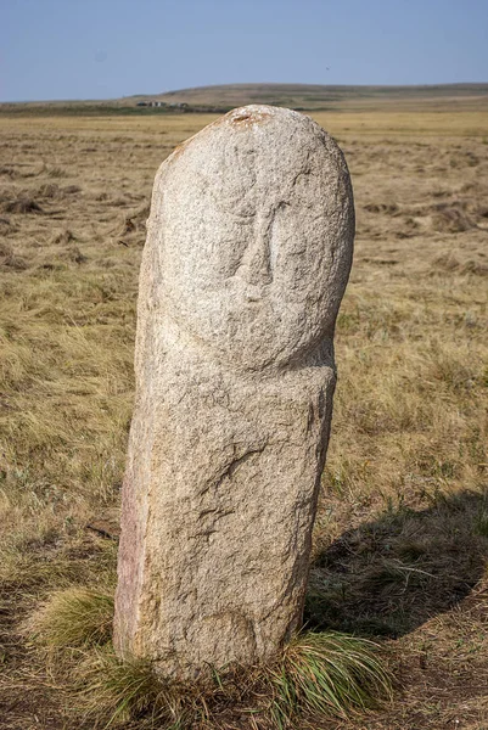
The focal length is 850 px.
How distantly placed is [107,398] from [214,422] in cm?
302

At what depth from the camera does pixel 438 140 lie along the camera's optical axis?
113ft

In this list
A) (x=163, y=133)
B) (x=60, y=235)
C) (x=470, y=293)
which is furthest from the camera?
(x=163, y=133)

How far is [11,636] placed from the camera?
3.07m

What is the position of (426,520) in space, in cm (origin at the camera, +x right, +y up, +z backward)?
(87, -74, -405)

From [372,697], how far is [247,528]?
695mm

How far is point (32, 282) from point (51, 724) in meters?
6.35

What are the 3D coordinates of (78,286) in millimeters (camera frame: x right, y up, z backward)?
(-1597, 757, -8242)

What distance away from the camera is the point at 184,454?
2.52m

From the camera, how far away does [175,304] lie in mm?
2453

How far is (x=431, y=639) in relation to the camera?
3.16m

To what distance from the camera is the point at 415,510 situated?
4254 millimetres

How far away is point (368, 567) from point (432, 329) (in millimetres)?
4039

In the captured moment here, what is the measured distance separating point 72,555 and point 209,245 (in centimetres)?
189

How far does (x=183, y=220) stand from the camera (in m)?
2.39

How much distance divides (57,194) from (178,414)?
43.6 ft

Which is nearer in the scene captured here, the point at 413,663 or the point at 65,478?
the point at 413,663

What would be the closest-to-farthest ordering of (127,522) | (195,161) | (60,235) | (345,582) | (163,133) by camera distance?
(195,161) < (127,522) < (345,582) < (60,235) < (163,133)

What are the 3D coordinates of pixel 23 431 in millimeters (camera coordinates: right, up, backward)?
(-1258, -379, -4879)

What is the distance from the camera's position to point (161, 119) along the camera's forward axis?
5978cm

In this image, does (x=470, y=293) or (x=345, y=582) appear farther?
(x=470, y=293)

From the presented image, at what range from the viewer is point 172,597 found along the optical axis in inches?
104

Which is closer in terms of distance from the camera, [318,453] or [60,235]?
[318,453]
